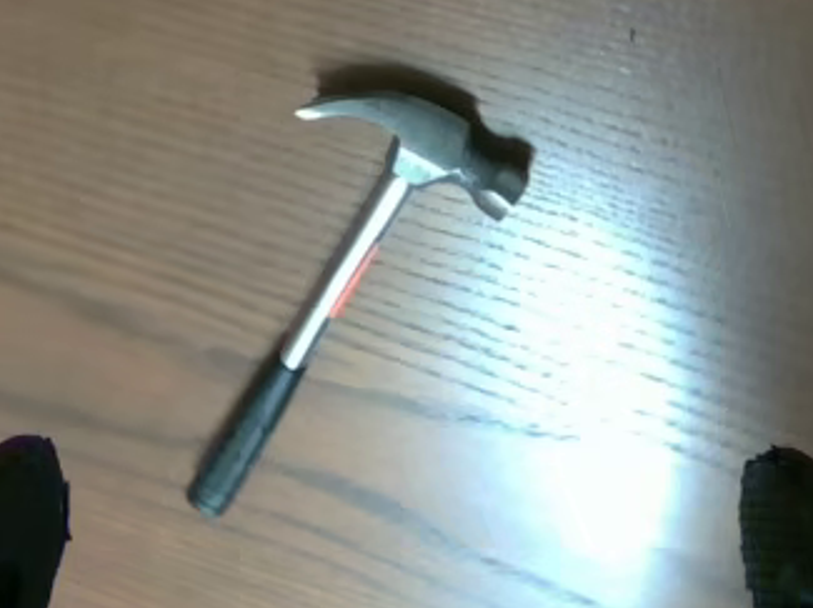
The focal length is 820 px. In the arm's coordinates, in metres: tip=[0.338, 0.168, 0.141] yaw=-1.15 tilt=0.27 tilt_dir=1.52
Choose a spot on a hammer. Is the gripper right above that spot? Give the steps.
Hammer: at (441, 151)
Where the gripper would land: (529, 148)
Error right in the image ~ -0.023 m
Error up in the image ~ 0.000 m
Image right, in the arm's axes = (cos(yaw), sin(yaw)) = (cos(-1.15), sin(-1.15)) = (0.408, -0.913)
Image up, in the arm's axes = (-sin(yaw), cos(yaw)) = (0.913, 0.408)
Move = error right * image right + error up * image up = -0.023 * (0.408, -0.913) + 0.000 * (0.913, 0.408) = (-0.009, 0.021) m
Goal = tip + move = (0.338, 0.168) + (-0.009, 0.021) = (0.329, 0.189) m
Length of the move = sqrt((-0.009)**2 + 0.021**2) = 0.023 m
Lined up (within 0.02 m)? 0.023 >= 0.02, so no
